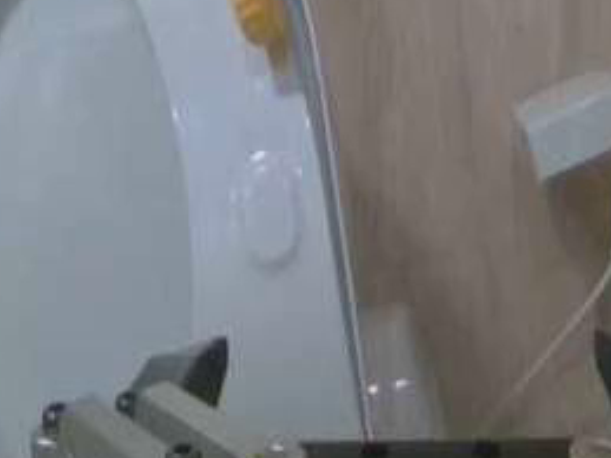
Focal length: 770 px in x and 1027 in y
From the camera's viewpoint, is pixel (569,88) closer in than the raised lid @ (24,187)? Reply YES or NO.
NO.
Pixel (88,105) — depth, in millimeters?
Around 526 millimeters.
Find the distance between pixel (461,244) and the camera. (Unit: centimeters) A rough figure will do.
Around 77 centimeters.
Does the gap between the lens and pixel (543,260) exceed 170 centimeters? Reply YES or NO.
NO.
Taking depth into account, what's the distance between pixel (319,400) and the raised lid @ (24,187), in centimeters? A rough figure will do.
Around 24 centimeters.
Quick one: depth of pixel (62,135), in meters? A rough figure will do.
Around 0.53 meters.
